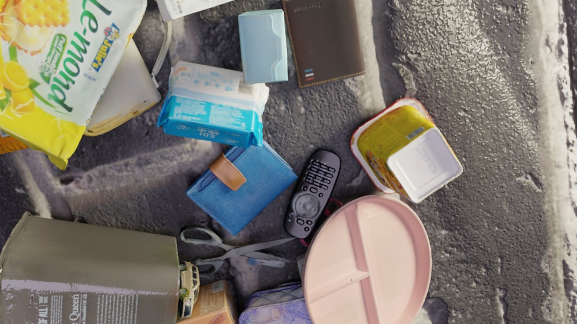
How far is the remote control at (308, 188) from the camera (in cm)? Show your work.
Opposite edges: (329, 149), (294, 237)
Real span across the line of sight ≈ 13.6 cm
Apparent span = √((329 − 294)² + (237 − 149)²) = 95 px
Focal length ≈ 550 px
Distance = focal length × real span ÷ apparent span = 550 × 13.6 ÷ 95 = 78.7 cm
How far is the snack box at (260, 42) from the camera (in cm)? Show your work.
Opposite edges: (261, 10), (267, 82)
Real span across the line of sight ≈ 8.8 cm
Apparent span = √((267 − 261)² + (82 − 10)²) = 72 px
Distance = focal length × real span ÷ apparent span = 550 × 8.8 ÷ 72 = 67.2 cm
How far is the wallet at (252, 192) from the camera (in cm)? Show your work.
Opposite edges: (209, 216), (275, 151)
Real span across the line of sight ≈ 13.2 cm
Apparent span = √((275 − 209)² + (216 − 151)²) = 93 px
Distance = focal length × real span ÷ apparent span = 550 × 13.2 ÷ 93 = 78.1 cm
